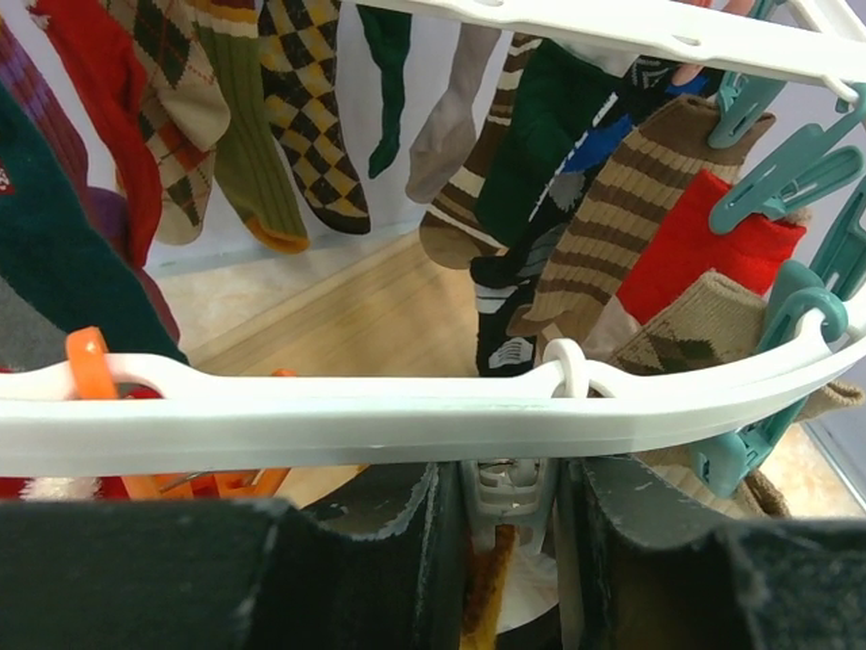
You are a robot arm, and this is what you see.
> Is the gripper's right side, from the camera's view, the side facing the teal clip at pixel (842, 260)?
Yes
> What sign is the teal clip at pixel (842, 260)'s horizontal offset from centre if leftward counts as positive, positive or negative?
Negative
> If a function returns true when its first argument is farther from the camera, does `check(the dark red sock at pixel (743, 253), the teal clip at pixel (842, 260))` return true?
Yes
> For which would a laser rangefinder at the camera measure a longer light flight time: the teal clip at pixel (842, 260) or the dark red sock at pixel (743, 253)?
The dark red sock
